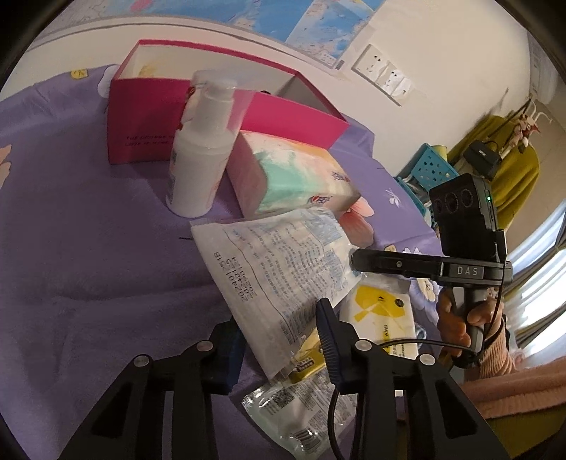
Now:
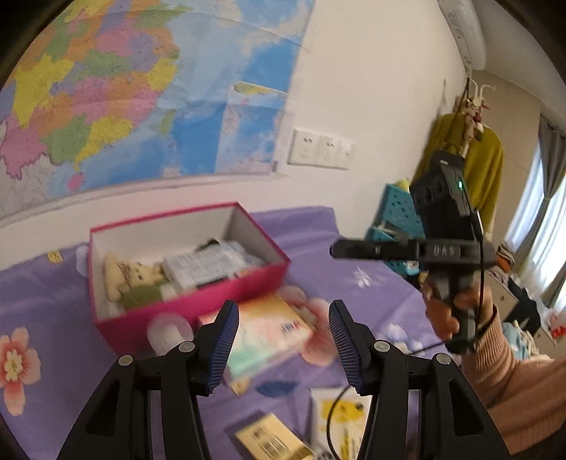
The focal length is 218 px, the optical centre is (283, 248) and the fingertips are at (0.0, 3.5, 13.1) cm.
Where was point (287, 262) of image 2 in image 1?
[343, 120]
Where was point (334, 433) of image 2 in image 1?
[371, 327]
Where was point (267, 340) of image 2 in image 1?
[316, 174]
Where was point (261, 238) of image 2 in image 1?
[318, 102]
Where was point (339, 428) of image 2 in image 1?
[376, 321]
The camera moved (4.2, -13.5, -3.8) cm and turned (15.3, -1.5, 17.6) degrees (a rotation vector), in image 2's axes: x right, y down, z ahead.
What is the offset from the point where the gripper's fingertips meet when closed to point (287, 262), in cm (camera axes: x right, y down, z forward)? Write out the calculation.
Same point in image 1: (343, 120)
Lens distortion: too large to triangulate
Estimated depth ~ 32.3 cm
Right of the camera = (x - centre x) * depth / focal length = (287 - 283) * 32.3 / 218 = 0.6 cm
Down from the camera = (y - centre y) * depth / focal length = (262 - 248) * 32.3 / 218 = 2.1 cm
From the fingertips = (right, down, depth) - fingertips = (0.6, 2.1, 32.3) - (0.0, 3.5, 13.1) = (0.6, -1.4, 19.2) cm
Between the fingers? no
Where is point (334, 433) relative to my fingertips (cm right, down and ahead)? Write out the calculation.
Same point in image 1: (371, 327)
Lens distortion: too large to triangulate
Estimated depth ~ 18.1 cm
Right of the camera ~ 5.9 cm
Down from the camera ~ 21.5 cm
From the fingertips = (right, down, depth) - fingertips = (5.9, 21.5, 18.1) - (0.0, 3.5, 13.1) = (5.9, 18.0, 5.0) cm
Between the fingers? no
